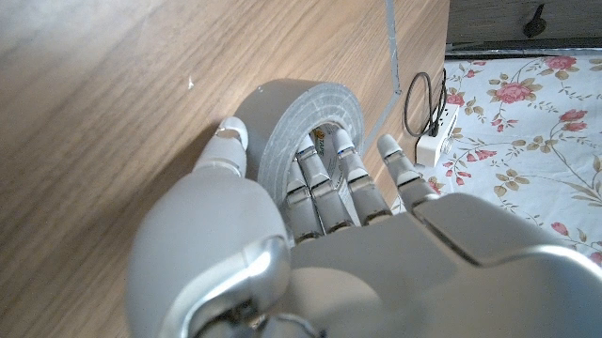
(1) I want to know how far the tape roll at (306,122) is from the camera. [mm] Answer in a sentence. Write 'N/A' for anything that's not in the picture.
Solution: It's 119 millimeters away.
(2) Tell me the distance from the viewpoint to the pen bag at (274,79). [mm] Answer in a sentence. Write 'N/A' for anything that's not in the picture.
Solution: N/A
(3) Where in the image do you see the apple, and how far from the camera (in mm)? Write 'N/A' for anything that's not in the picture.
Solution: N/A
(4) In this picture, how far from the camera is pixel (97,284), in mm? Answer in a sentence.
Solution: Pixel (97,284) sits about 128 millimeters away.
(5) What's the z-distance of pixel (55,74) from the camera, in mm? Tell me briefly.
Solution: 93 millimeters from the camera.
